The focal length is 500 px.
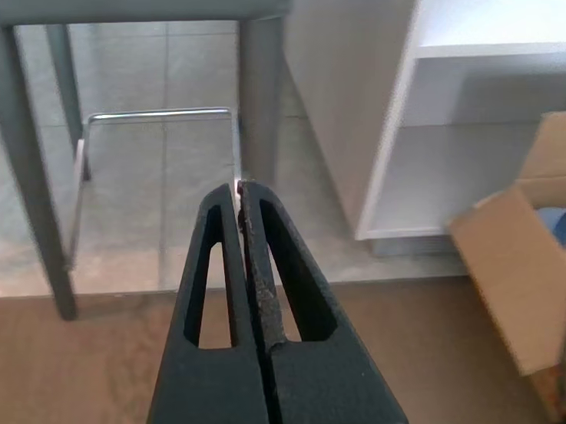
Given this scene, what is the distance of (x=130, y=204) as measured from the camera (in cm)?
109.4

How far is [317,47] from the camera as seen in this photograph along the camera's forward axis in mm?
1135

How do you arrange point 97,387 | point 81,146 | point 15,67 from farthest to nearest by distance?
point 81,146 → point 97,387 → point 15,67

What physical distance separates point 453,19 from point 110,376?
2.500ft

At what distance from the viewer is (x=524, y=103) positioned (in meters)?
1.206

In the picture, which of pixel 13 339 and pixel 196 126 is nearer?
pixel 13 339

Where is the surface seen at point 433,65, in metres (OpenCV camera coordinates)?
(0.311, -0.309, 1.104)

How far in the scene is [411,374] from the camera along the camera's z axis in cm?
85.5

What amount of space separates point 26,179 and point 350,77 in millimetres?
581

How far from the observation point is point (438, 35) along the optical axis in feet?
2.326

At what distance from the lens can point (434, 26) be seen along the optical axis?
2.420 ft

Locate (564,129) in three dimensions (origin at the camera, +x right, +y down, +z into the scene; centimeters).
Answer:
(42.1, -12.5, 82.4)

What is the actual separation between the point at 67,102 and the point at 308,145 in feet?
1.974

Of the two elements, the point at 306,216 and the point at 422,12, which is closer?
the point at 422,12

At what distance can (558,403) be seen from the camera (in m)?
0.785

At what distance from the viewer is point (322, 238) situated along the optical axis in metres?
1.063

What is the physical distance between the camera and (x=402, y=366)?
0.865 m

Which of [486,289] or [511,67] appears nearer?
[486,289]

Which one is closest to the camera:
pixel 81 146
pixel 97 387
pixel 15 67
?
pixel 15 67

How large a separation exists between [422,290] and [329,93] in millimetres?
438

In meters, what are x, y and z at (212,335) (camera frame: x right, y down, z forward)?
(-0.124, 0.217, 0.863)

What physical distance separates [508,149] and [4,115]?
99.8 cm

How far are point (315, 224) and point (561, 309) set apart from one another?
0.489m
